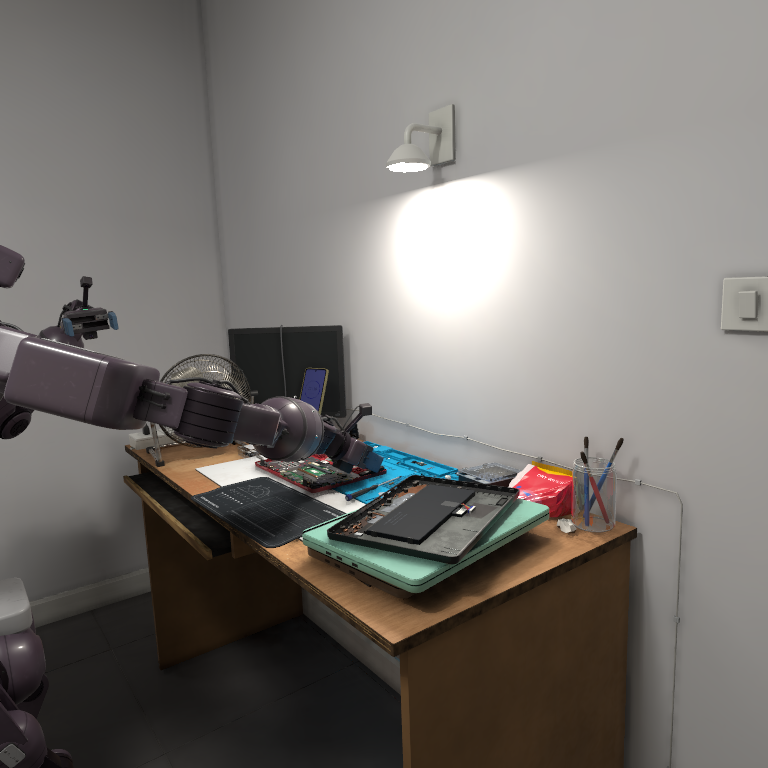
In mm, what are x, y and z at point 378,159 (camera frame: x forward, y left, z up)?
(1569, 14, 589)

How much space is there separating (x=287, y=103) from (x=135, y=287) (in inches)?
36.41

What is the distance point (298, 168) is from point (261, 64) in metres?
0.428

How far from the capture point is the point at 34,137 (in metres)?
2.059

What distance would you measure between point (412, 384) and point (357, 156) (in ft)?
2.121

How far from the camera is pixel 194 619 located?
198.1 centimetres

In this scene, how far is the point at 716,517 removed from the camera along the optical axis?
3.205ft

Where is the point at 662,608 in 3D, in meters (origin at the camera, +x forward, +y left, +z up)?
(1.074, -0.500, -0.403)

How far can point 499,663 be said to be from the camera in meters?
0.900

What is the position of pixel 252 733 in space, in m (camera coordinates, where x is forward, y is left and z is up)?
(1.642, 0.361, -0.959)

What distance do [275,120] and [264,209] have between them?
0.976 feet

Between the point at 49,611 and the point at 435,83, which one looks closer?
the point at 435,83

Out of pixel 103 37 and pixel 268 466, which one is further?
pixel 103 37

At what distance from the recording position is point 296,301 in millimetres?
2018

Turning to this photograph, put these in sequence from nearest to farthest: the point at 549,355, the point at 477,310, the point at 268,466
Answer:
the point at 549,355
the point at 477,310
the point at 268,466

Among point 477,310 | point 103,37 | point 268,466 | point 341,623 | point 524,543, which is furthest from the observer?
point 103,37

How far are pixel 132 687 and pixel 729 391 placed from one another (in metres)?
1.856

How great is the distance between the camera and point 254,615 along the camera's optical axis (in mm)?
2114

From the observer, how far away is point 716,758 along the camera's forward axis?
1027 millimetres

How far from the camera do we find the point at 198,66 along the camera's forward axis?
235.9cm

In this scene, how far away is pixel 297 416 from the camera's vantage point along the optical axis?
1116 millimetres

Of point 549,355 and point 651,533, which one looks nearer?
point 651,533

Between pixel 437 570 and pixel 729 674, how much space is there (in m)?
0.570
